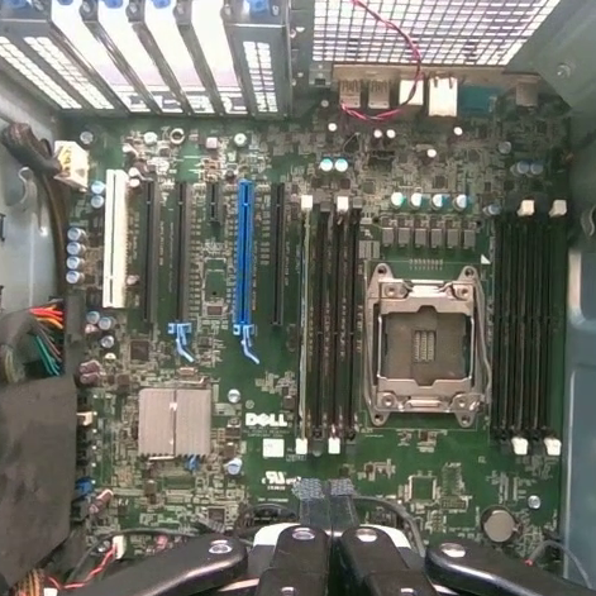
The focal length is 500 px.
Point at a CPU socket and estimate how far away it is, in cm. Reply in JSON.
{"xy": [422, 328], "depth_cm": 32.2}
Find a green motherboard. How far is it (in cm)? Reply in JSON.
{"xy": [258, 233], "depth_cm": 32.6}
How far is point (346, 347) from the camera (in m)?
0.323
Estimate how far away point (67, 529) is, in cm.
29.7
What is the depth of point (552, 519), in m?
0.325
